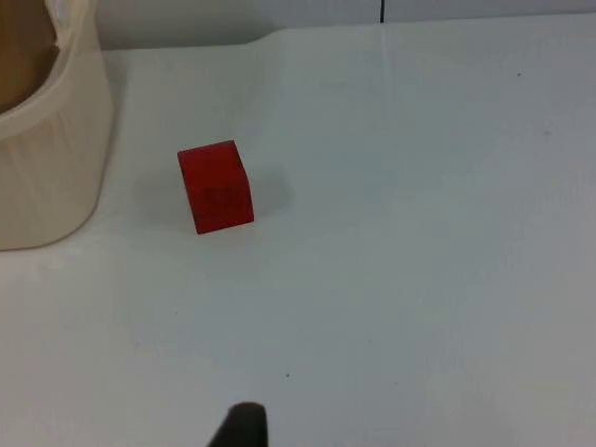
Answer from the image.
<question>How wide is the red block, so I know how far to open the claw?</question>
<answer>around 4.7 cm</answer>
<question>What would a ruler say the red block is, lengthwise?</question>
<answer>around 6.6 cm</answer>
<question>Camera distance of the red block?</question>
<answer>around 49.6 cm</answer>
